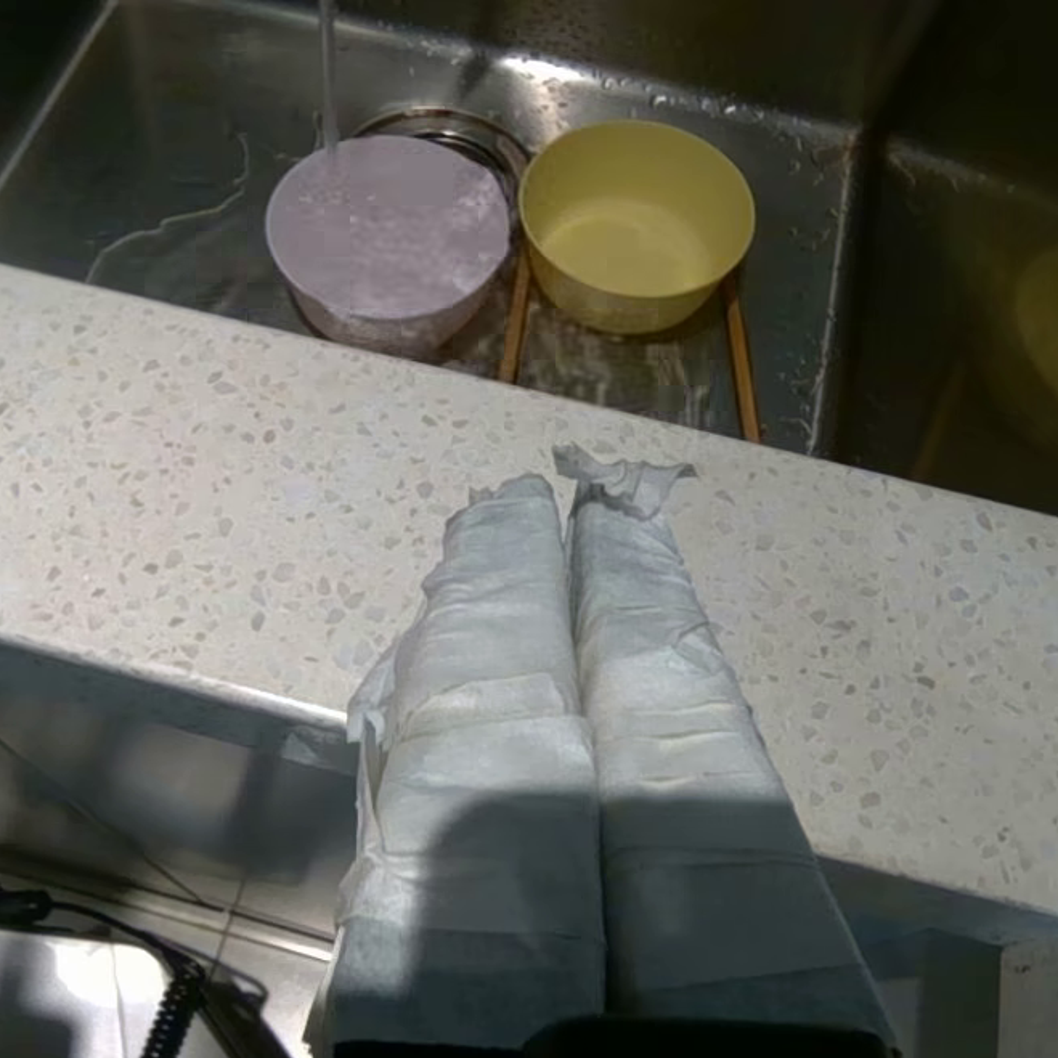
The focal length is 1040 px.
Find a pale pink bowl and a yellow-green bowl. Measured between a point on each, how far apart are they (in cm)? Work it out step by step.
Pale pink bowl: at (389, 225), depth: about 52.1 cm
Yellow-green bowl: at (638, 217), depth: about 56.4 cm
Gap across the image: about 13.5 cm
Depth gap = 56.4 - 52.1 = 4.3 cm
Total distance = sqrt(gap across the image^2 + depth gap^2) = sqrt(13.5^2 + 4.3^2) = 14.2 cm
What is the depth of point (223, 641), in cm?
23.2
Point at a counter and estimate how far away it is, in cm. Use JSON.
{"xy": [68, 450], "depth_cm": 25.4}
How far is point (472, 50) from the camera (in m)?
0.619
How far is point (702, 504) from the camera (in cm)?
24.6
